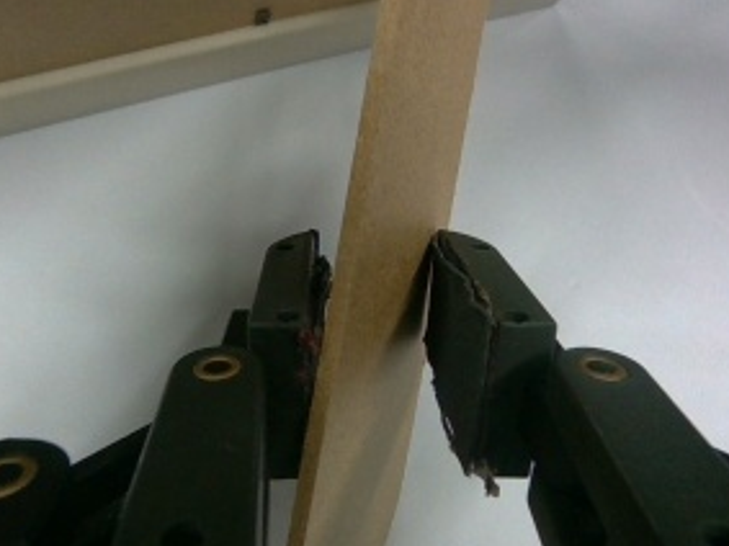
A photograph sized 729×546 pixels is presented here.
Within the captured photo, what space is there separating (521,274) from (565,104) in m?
0.074

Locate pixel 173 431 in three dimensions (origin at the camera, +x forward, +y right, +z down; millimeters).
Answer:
(58, -20, 17)

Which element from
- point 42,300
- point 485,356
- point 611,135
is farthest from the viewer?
point 611,135

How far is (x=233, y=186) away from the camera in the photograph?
0.170 metres

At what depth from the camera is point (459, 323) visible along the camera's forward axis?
0.086 meters

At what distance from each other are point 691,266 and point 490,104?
0.082 m

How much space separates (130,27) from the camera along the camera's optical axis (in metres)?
0.152

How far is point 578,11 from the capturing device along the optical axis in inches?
8.94

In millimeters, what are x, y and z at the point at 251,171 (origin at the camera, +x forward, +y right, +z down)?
(174, -36, -32)

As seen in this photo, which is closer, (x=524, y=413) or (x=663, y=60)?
(x=524, y=413)

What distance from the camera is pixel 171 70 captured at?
173 millimetres

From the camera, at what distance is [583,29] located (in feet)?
0.728

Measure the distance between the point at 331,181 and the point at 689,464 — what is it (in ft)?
0.442

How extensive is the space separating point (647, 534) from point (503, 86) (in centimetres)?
17.9

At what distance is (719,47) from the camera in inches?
8.85

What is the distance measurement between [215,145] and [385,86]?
124mm

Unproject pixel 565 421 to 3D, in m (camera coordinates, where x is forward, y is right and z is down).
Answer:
(0.065, 0.023, 0.017)

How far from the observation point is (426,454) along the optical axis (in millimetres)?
139

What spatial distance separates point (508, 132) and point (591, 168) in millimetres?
29

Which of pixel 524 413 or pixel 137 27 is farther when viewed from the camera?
pixel 137 27

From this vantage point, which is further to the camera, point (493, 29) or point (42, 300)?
point (493, 29)

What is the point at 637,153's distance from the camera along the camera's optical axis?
19.4 centimetres

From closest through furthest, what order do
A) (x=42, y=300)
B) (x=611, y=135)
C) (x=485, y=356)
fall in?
(x=485, y=356) → (x=42, y=300) → (x=611, y=135)
